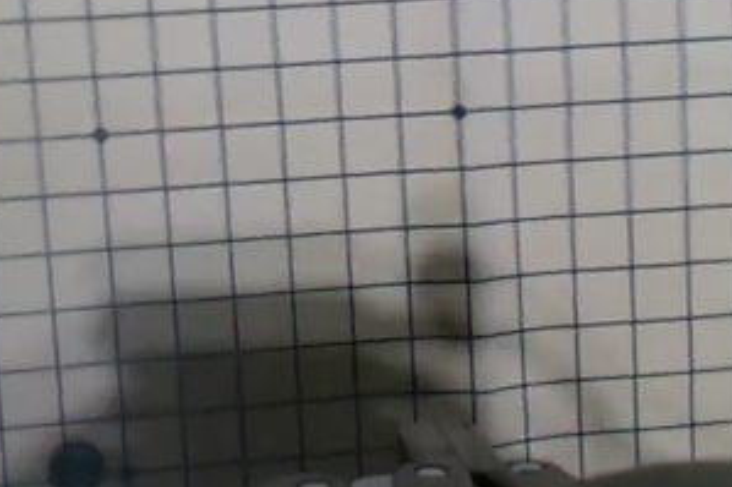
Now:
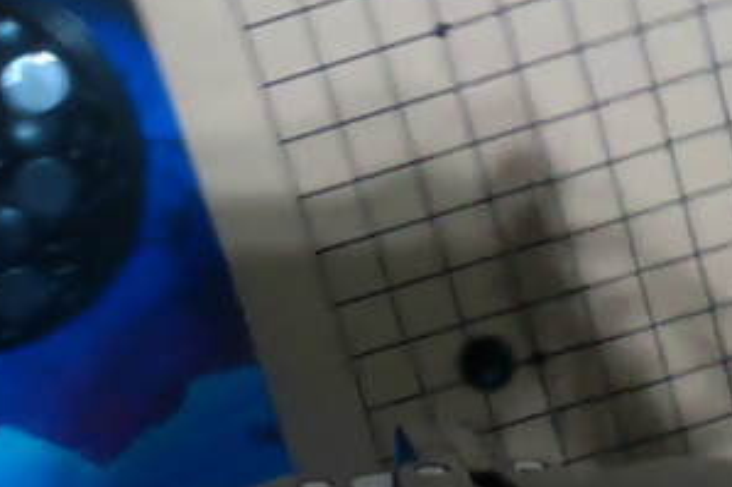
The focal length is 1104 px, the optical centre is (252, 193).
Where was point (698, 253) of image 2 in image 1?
[300, 399]
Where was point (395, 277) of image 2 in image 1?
[4, 362]
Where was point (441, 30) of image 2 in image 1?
[100, 135]
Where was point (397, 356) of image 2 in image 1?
out of view
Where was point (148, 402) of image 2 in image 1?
out of view
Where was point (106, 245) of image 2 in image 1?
out of view
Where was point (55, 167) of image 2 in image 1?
out of view
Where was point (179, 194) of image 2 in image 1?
out of view
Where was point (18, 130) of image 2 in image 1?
out of view
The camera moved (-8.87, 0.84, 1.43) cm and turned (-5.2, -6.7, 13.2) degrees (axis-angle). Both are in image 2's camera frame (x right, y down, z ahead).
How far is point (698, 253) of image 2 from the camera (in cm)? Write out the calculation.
In image 1: (300, 399)
Lens distortion: small
Corrected for the turn = (300, 399) rotated by (5.2, 6.7, -13.2) degrees = (463, 268)
Disparity in x = 463 - 698 = -235 px
Pixels from centre = 463 - 252 = 211 px
Depth = (focal length × move right - pixels from centre × move ahead) / disparity = (1104 × (-8.87) - 211 × 1.43) / (-235) = (-9792.48 - 301.73) / (-235) = -10094.21 / (-235) = 43.0 cm
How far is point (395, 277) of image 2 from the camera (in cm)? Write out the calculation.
In image 1: (4, 362)
Lens distortion: small
Corrected for the turn = (4, 362) rotated by (5.2, 6.7, -13.2) degrees = (170, 295)
Disparity in x = 170 - 395 = -225 px
Pixels from centre = 170 - 252 = -82 px
Depth = (focal length × move right - pixels from centre × move ahead) / disparity = (1104 × (-8.87) - (-82) × 1.43) / (-225) = (-9792.48 - (-117.26)) / (-225) = -9675.22 / (-225) = 43.0 cm
